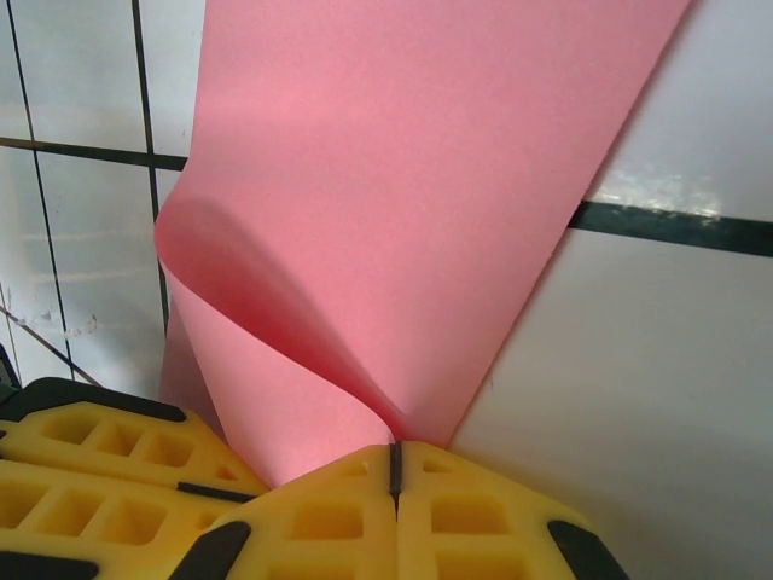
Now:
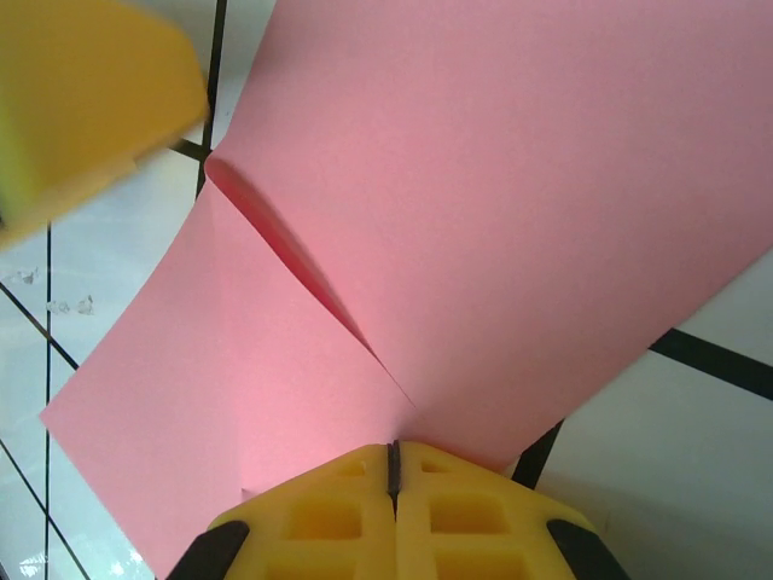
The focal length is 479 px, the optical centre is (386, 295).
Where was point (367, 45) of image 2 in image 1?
[243, 31]
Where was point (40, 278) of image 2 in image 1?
[56, 314]
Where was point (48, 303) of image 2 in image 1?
[65, 333]
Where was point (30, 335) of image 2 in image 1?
[57, 367]
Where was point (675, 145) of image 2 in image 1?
[458, 42]
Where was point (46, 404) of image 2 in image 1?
hidden
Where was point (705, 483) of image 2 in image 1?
[545, 319]
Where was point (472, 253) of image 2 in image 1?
[347, 178]
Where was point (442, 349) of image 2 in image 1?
[345, 269]
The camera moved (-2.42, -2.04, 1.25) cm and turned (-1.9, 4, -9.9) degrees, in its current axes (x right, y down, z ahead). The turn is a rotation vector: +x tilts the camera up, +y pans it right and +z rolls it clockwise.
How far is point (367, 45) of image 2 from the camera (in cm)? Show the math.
Same point in image 1: (243, 31)
Lens distortion: small
With the camera's turn undone = (243, 31) rotated by (1.9, -4, 9.9) degrees = (254, -20)
Shift in x = 254 - 367 = -113 px
Pixels from centre = 254 - 386 = -132 px
Depth = (focal length * move right - pixels from centre * move ahead) / shift = (479 * (-2.42) - (-132) * 1.25) / (-113) = (-1159.18 - (-165)) / (-113) = -994.18 / (-113) = 8.8 cm
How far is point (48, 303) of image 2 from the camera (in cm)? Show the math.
Same point in image 1: (65, 333)
Lens distortion: small
With the camera's turn undone = (65, 333) rotated by (1.9, -4, 9.9) degrees = (14, 257)
Shift in y = 257 - 303 = -46 px
Pixels from centre = 257 - 295 = -38 px
Depth = (focal length * move down - pixels from centre * move ahead) / shift = (479 * (-2.04) - (-38) * 1.25) / (-46) = (-977.16 - (-47.5)) / (-46) = -929.66 / (-46) = 20.2 cm
